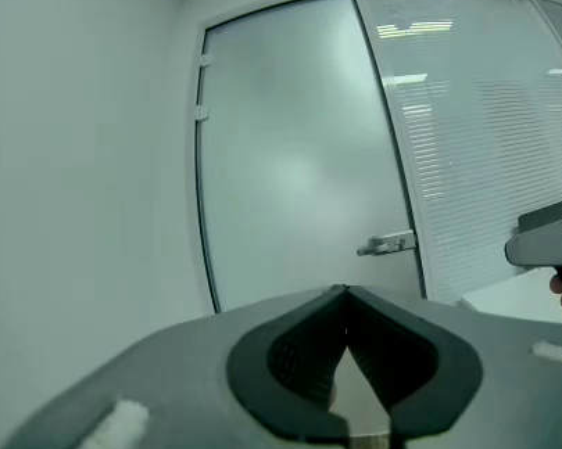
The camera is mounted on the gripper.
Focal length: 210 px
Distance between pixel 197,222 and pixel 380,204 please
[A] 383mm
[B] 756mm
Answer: B
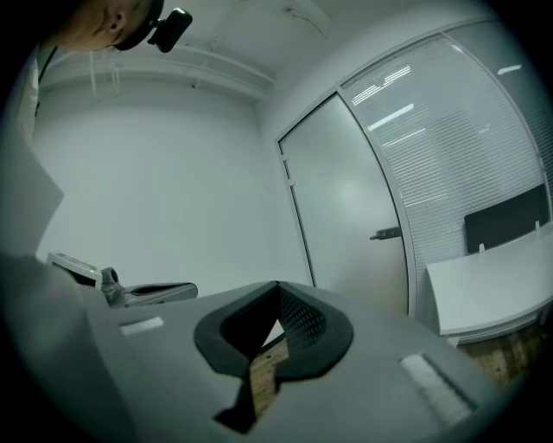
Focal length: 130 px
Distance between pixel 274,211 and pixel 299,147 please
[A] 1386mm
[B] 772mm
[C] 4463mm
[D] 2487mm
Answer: B
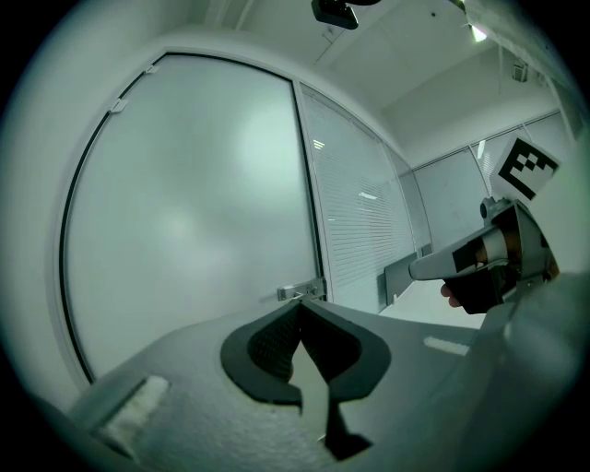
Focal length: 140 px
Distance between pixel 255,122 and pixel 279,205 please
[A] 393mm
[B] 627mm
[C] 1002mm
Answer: A
